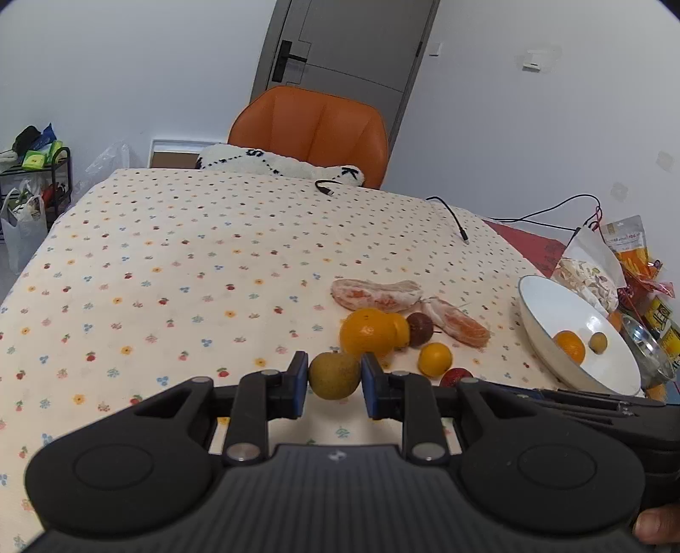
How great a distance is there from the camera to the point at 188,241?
11.08 inches

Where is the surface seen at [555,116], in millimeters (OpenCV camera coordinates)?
(778, -598, 808)

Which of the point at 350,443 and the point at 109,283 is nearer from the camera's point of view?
the point at 350,443

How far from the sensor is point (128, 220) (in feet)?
0.93

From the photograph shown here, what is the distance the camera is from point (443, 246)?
44.3 centimetres

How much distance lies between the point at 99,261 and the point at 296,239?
0.21m

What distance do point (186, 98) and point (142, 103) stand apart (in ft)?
0.79

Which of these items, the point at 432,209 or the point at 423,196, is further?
the point at 423,196

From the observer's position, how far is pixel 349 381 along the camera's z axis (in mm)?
140

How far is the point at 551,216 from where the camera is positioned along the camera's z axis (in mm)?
887

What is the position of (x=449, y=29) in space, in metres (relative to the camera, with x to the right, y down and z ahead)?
(0.611, -1.387, 1.226)

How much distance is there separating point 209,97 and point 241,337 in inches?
62.30

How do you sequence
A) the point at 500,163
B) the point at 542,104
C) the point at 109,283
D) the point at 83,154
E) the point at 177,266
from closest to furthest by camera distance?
the point at 109,283 < the point at 177,266 < the point at 542,104 < the point at 500,163 < the point at 83,154

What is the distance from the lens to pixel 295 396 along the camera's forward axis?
10.2 centimetres

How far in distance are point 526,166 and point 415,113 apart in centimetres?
84.8

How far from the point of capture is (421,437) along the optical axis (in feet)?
0.22

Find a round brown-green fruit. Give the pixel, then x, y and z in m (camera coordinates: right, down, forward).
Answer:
[334, 374], at (-0.001, 0.041, 0.139)

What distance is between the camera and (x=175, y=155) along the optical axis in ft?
4.41
